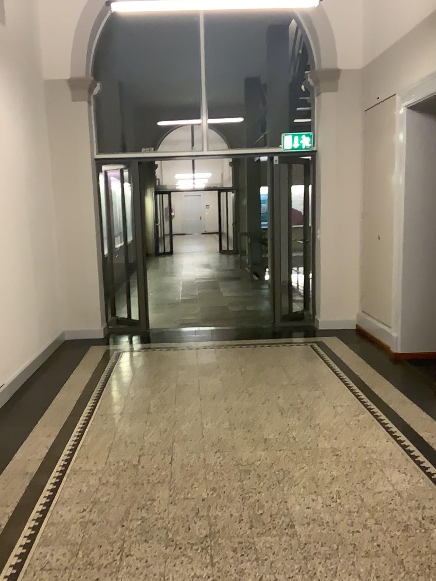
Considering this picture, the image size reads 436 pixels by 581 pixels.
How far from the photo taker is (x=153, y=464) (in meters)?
3.62

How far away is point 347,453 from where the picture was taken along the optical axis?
3741 mm

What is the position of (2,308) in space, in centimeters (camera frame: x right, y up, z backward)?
(-174, -14, -493)

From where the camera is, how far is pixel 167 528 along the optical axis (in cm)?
289

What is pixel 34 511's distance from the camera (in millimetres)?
3075

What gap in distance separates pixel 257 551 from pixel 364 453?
1276 mm

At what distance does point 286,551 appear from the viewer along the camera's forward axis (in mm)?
2689

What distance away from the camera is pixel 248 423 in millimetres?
4270

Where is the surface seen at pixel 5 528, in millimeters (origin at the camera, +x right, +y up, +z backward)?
(-1022, -1144, -2907)

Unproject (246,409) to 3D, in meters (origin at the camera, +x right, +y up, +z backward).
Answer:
(0.21, -0.88, -4.57)

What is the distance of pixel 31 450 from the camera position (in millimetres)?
3849

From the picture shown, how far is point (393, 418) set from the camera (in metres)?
4.31

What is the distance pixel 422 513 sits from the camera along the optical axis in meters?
3.01
